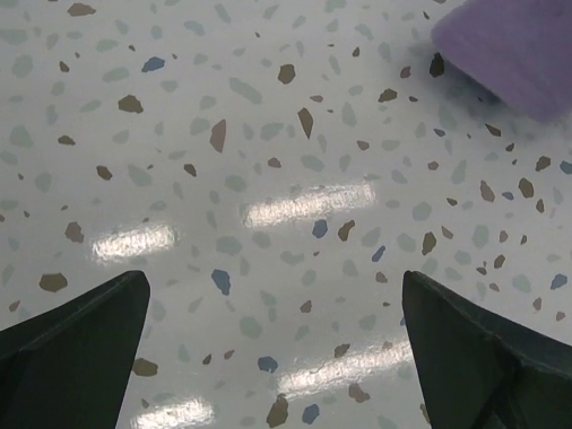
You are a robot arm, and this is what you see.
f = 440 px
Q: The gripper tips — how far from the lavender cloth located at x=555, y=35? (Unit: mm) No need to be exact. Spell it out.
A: Two hundred ninety-eight millimetres
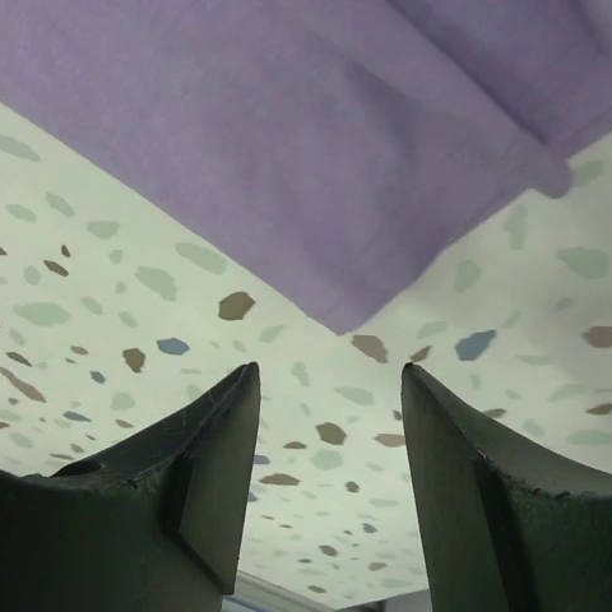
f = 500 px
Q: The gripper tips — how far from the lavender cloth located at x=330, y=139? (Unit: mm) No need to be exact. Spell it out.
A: Seventy-three millimetres
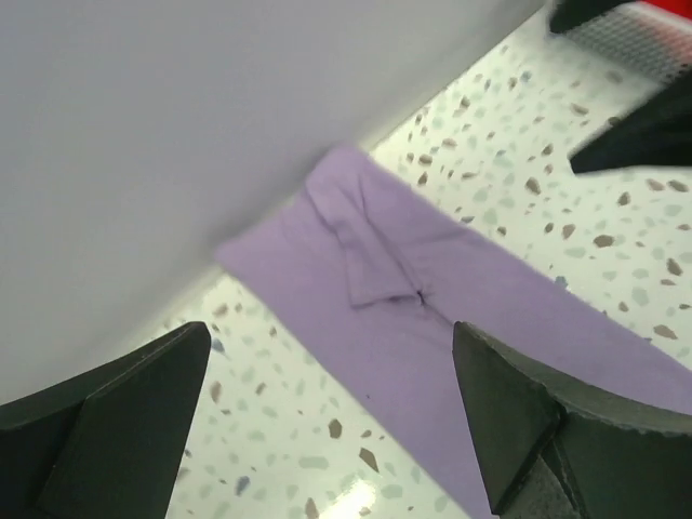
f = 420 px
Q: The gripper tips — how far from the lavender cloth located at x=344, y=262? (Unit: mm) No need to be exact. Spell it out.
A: Three hundred sixty millimetres
